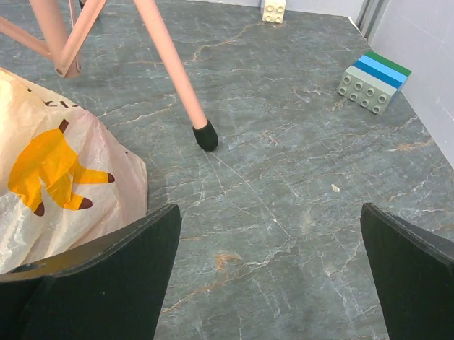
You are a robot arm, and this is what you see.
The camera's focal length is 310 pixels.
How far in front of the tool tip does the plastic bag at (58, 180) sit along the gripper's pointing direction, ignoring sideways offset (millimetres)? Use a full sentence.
Moving straight along its axis, the tool tip reaches the level of the plastic bag at (58, 180) after 26 mm.
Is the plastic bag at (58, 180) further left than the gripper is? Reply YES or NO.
YES
